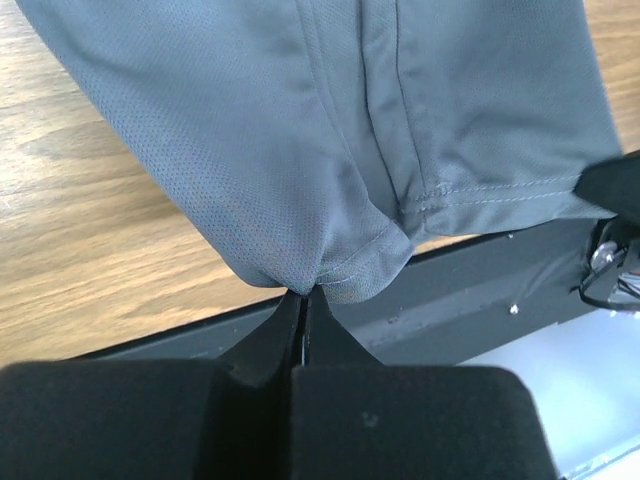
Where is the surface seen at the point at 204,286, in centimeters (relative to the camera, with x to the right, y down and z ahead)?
(-6.6, 2.3, 21.9)

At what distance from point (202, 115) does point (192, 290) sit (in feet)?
0.35

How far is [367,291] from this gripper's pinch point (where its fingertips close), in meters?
0.02

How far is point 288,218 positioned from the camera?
13.3 cm

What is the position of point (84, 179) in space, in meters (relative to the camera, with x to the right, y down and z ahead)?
(-0.105, -0.029, 0.171)

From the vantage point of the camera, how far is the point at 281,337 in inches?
3.66

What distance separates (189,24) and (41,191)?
95mm

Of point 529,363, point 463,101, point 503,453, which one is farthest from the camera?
point 529,363

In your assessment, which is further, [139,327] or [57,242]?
[139,327]

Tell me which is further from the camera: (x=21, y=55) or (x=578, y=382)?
(x=578, y=382)

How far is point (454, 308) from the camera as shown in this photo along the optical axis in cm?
31.2

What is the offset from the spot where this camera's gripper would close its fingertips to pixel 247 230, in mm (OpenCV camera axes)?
(-18, -23, -21)

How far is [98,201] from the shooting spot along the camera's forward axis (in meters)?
0.18

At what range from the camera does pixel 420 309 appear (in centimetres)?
29.8

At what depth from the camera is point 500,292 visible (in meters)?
0.33

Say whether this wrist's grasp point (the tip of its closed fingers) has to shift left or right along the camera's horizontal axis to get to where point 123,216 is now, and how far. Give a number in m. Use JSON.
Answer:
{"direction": "left", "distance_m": 0.088}

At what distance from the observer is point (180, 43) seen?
146mm

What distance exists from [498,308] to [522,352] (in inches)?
3.53

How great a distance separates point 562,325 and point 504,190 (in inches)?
11.19

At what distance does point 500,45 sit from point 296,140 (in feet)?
0.34

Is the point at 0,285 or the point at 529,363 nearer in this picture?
the point at 0,285

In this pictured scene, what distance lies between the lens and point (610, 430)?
61.5 centimetres

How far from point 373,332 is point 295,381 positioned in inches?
10.45

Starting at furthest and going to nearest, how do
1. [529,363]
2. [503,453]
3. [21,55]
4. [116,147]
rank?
[529,363], [116,147], [21,55], [503,453]

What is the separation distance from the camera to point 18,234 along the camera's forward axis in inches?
6.74

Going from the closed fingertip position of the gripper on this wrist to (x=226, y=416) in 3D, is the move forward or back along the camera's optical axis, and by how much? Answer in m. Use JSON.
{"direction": "back", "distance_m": 0.108}

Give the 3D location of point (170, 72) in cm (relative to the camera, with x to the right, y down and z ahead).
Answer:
(-5.6, -6.4, 14.4)
